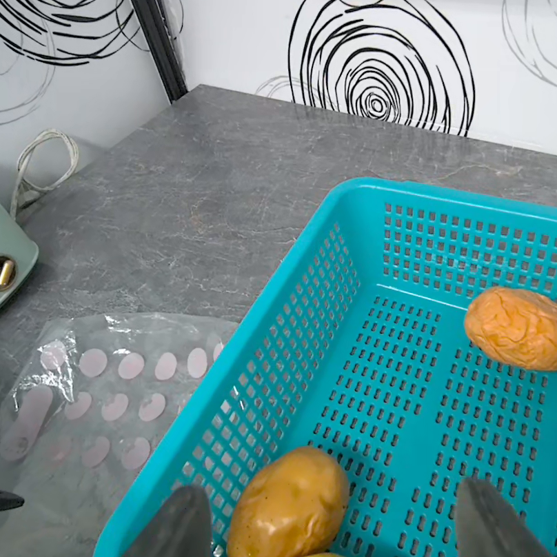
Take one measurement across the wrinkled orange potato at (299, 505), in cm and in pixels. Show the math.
Real size ≈ 8.7 cm
Edge pixels: (227, 552), (345, 476)
Size in the image = √((345 - 227)² + (552 - 476)²) = 140 px
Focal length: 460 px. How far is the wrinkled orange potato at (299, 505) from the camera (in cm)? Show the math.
Distance from the camera = focal length × real size / size in the image = 460 × 8.7 / 140 = 28.6 cm
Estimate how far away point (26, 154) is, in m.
0.696
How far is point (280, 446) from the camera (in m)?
0.373
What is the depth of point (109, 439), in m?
0.407
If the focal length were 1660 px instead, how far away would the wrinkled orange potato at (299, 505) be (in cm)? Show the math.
Distance from the camera = focal length × real size / size in the image = 1660 × 8.7 / 140 = 103.2 cm
